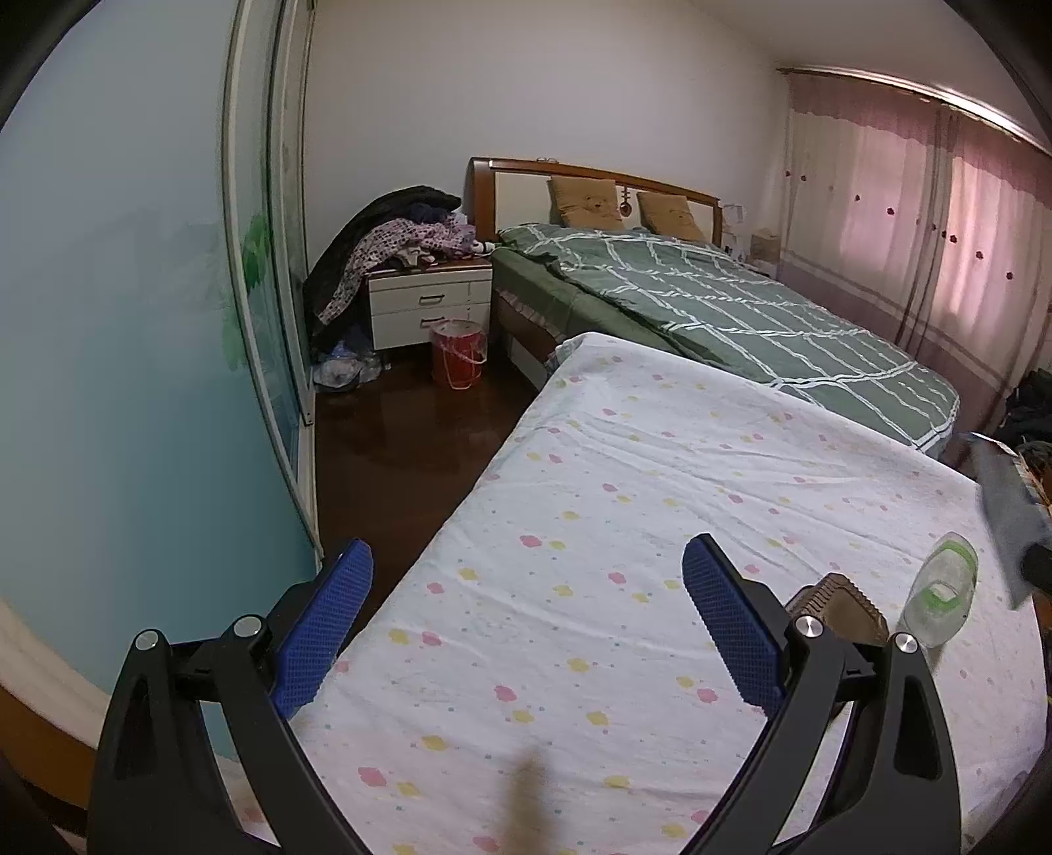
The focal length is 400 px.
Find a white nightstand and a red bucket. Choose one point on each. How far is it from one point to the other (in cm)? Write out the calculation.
White nightstand: pixel (428, 305), depth ≈ 175.5 cm
Red bucket: pixel (458, 351), depth ≈ 172.5 cm
Gap in the image plane ≈ 27.5 cm
Depth gap = 175.5 - 172.5 = 3.0 cm
Total distance = sqrt(gap in the image plane^2 + depth gap^2) = sqrt(27.5^2 + 3.0^2) = 27.7 cm
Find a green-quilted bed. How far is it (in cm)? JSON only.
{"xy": [723, 308], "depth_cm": 134.1}
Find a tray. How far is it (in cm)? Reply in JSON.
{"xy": [839, 608], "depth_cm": 14.2}
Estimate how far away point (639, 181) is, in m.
2.162
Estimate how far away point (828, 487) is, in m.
0.259
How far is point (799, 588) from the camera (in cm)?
18.5
